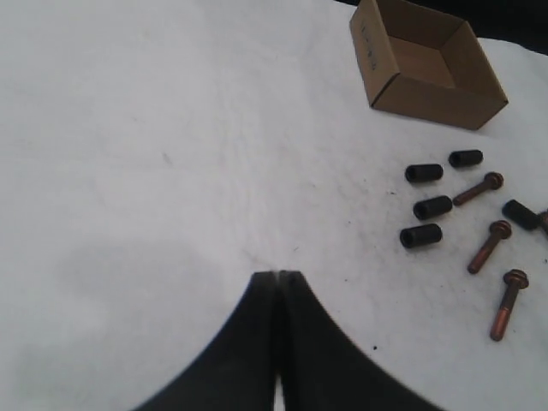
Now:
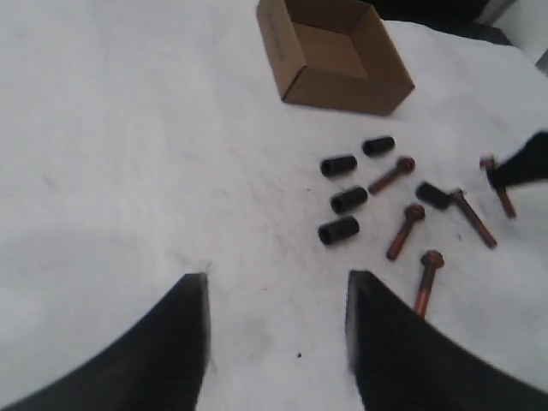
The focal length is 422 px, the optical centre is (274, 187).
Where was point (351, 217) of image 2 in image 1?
[435, 224]
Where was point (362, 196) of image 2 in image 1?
[447, 206]
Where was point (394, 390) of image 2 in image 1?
on the gripper
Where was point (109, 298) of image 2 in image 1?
[208, 266]
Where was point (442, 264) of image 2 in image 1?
[526, 285]
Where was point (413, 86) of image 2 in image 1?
[506, 102]
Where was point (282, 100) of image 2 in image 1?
[371, 106]
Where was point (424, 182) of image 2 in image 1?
[512, 200]
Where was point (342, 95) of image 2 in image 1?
[431, 105]
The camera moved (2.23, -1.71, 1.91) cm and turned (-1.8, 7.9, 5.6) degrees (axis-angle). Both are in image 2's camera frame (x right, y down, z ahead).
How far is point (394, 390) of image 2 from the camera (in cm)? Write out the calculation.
Same point in image 1: it moves with the camera, so can't triangulate
Depth by eye ≈ 8.6 cm
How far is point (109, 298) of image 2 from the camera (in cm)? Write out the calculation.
Same point in image 1: (208, 266)
Lens distortion: small
Corrected for the turn = (208, 266) rotated by (1.8, -7.9, -5.6) degrees = (155, 264)
Parallax in x = 155 - 109 = 46 px
Pixels from centre = 155 - 274 = -119 px
Depth = (focal length × move right - pixels from centre × move ahead) / parallax = (422 × 2.23 - (-119) × 1.91) / 46 = (941.06 - (-227.29)) / 46 = 1168.35 / 46 = 25.4 cm
